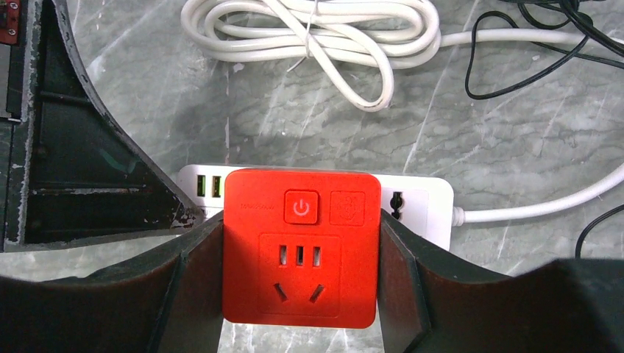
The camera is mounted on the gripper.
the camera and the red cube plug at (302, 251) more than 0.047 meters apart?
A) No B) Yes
B
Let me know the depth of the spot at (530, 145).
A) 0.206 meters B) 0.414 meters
A
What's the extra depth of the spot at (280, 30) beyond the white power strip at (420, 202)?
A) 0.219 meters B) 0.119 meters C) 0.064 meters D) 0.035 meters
D
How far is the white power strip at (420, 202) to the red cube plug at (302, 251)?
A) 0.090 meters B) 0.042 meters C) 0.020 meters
A
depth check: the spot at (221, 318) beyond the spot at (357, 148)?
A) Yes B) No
B
